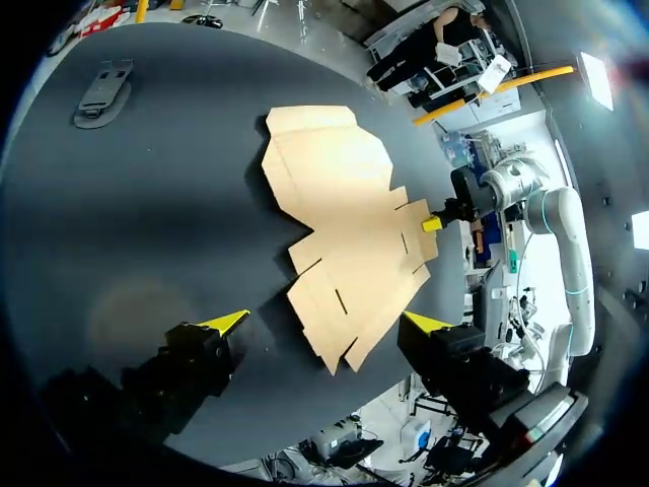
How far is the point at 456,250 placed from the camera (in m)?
0.629

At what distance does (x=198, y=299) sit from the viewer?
18.0cm

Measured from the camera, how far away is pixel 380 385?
32.4cm

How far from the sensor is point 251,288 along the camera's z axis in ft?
0.717

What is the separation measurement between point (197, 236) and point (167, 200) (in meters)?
0.051

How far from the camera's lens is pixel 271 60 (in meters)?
0.271

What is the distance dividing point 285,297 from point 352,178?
0.701ft

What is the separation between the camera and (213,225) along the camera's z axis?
0.202m

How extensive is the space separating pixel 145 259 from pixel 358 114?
43.8 cm

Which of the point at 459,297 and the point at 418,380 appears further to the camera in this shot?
the point at 418,380

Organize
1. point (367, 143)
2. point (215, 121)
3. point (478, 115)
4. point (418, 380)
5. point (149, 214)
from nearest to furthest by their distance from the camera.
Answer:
point (149, 214)
point (215, 121)
point (367, 143)
point (418, 380)
point (478, 115)

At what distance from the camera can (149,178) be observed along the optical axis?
15.9cm

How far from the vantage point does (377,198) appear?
37.3 cm

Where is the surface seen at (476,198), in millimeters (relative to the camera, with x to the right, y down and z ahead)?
(305, -81, 354)

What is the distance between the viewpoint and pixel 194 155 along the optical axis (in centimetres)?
19.3

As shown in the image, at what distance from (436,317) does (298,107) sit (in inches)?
22.13

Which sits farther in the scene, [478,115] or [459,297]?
[478,115]

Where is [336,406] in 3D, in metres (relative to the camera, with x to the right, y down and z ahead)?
(0.016, 0.262, 0.258)

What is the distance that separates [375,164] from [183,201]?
0.332 metres

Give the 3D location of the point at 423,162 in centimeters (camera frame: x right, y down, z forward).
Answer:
(28.3, -21.9, 55.2)

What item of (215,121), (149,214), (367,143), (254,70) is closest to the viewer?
(149,214)

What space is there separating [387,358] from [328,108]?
470mm

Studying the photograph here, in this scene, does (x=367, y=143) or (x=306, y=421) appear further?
(x=367, y=143)
